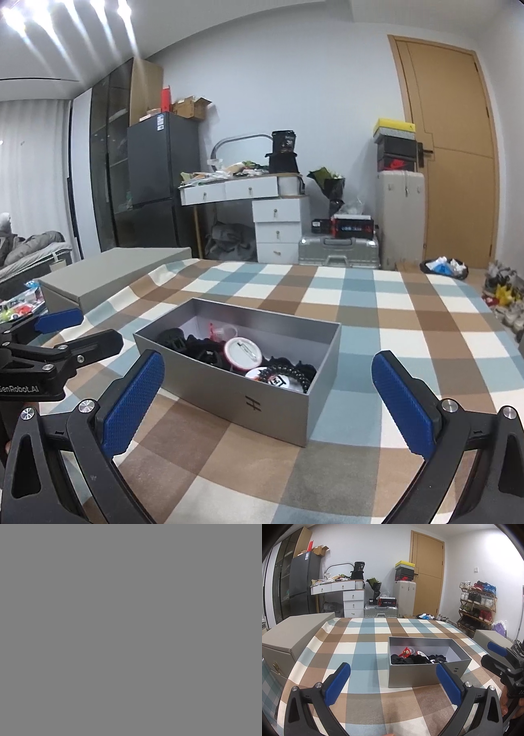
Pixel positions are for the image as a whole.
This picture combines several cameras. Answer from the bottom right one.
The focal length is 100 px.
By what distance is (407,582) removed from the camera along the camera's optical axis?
142.1cm

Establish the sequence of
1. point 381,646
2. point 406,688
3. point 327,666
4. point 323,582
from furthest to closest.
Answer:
point 323,582
point 381,646
point 327,666
point 406,688

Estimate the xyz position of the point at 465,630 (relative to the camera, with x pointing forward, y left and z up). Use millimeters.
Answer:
(1391, -1232, 80)

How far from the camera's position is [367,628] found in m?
0.424

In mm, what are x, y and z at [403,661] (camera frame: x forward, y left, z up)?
(190, -20, -51)

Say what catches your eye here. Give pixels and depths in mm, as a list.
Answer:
- small red charm (405, 652): 234 mm

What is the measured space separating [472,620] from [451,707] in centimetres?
173.8

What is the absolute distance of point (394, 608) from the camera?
1379 millimetres

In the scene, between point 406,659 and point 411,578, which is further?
point 411,578

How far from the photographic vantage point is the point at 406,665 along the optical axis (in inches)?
6.06

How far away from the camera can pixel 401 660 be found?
191mm

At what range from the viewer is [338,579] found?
1281mm

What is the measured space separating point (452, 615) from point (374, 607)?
5.509 ft

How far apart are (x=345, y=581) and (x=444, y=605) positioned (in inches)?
86.19

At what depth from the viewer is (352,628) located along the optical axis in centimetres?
40.9

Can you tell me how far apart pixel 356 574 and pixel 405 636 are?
57.80 inches

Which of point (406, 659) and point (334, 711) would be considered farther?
point (406, 659)

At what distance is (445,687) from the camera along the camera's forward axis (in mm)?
79
